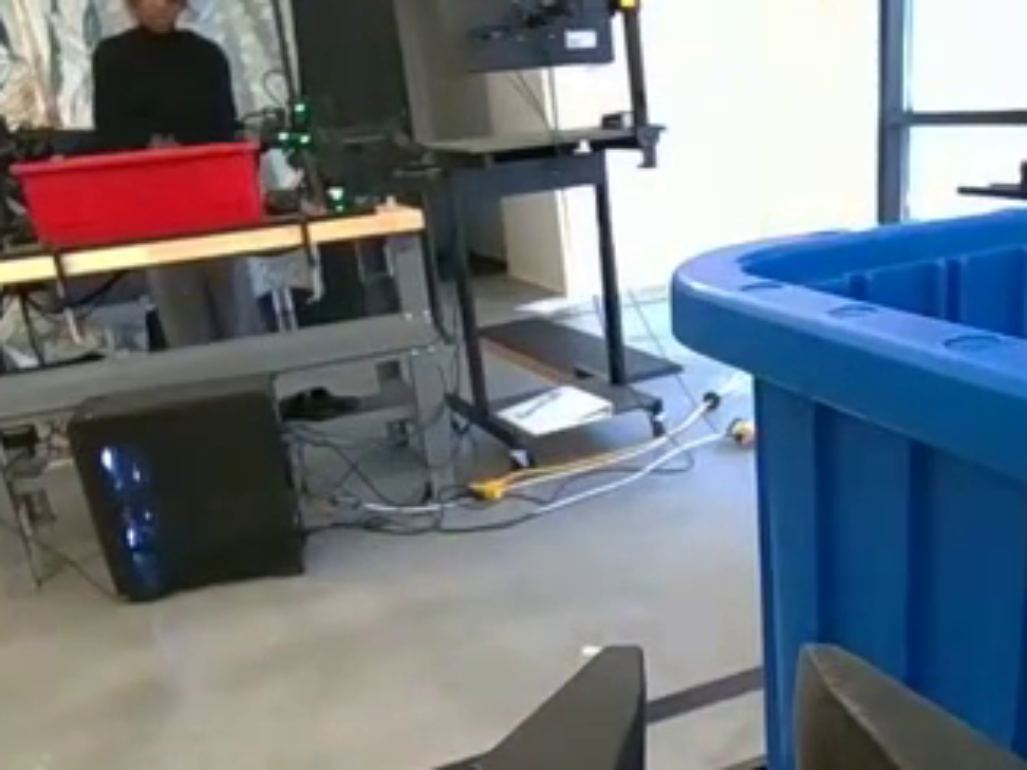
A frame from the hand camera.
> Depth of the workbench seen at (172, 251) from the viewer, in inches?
94.3 in
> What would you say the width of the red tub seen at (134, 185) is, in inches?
7.3 in
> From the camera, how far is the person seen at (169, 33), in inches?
111.7 in
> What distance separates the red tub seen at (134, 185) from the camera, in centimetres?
239.9 cm
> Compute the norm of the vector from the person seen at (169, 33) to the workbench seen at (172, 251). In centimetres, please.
88.0 cm
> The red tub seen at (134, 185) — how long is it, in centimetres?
51.3 cm
